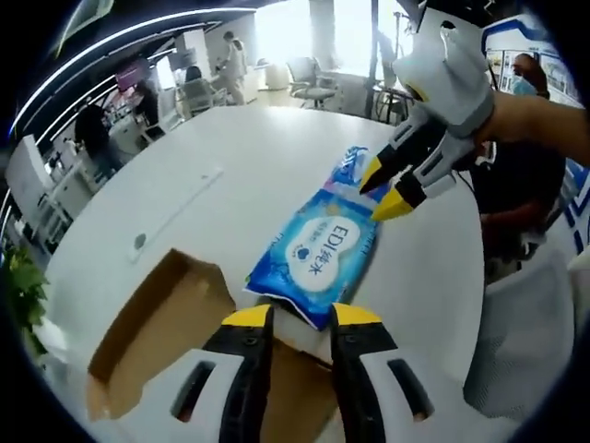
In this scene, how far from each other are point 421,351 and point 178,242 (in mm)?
403

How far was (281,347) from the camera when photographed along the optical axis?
0.184 m

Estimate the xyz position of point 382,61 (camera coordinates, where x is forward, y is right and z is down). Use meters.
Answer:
(0.523, 0.312, -0.615)

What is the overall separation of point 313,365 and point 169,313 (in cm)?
20.0

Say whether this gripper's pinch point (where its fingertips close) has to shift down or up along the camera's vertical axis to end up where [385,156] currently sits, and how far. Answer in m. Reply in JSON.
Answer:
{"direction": "up", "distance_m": 0.121}

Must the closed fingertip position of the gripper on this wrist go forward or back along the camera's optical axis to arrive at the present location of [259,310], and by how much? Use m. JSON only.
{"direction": "back", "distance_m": 0.020}

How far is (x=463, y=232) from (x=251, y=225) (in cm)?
38.0

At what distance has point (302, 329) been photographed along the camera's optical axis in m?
0.200

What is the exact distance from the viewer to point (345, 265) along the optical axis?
21.8cm

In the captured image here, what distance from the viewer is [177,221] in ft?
1.064

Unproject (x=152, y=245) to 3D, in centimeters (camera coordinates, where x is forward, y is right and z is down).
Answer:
(28.8, -28.5, 5.0)

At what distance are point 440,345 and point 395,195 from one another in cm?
20.2

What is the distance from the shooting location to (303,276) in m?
0.213

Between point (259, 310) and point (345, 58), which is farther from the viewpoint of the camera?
point (345, 58)

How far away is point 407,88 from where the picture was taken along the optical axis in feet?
0.375

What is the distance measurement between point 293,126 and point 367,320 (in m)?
0.576

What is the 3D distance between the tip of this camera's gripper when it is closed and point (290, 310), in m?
0.110

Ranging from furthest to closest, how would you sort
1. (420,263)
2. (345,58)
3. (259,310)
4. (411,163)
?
1. (345,58)
2. (420,263)
3. (411,163)
4. (259,310)

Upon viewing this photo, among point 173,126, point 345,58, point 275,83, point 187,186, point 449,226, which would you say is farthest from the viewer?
point 275,83

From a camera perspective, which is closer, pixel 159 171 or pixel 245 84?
pixel 159 171

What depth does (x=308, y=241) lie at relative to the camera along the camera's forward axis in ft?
0.794

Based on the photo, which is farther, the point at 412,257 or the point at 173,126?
the point at 173,126

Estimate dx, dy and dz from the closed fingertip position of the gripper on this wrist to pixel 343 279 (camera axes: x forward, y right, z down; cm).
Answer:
(8.4, 4.9, 1.6)

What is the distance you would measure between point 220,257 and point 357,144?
41.0 centimetres

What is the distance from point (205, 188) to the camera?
0.380 meters

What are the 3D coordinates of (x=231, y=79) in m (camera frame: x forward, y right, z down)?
(2.506, -1.184, -2.351)

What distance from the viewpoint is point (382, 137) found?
486 millimetres
